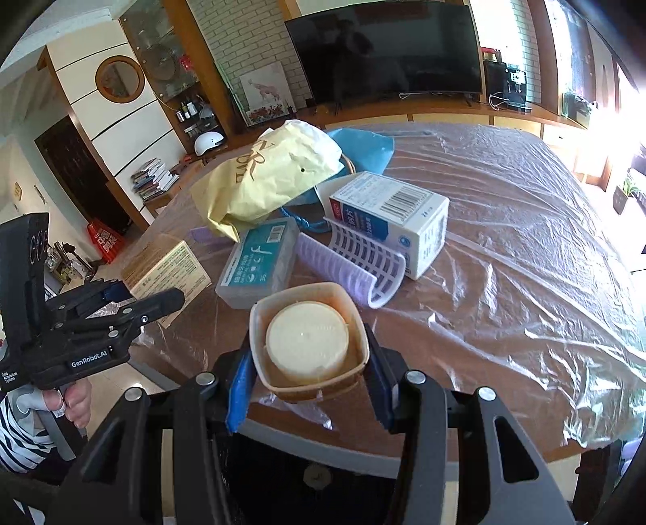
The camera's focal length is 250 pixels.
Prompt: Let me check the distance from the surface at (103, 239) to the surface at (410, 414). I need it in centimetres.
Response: 313.2

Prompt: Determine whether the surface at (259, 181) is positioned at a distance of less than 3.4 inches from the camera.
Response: no

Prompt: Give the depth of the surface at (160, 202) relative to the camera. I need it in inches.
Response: 57.0

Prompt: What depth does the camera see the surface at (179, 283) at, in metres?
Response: 0.158

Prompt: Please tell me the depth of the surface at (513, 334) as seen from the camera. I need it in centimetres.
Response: 11.4

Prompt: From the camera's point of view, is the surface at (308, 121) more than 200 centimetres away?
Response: no

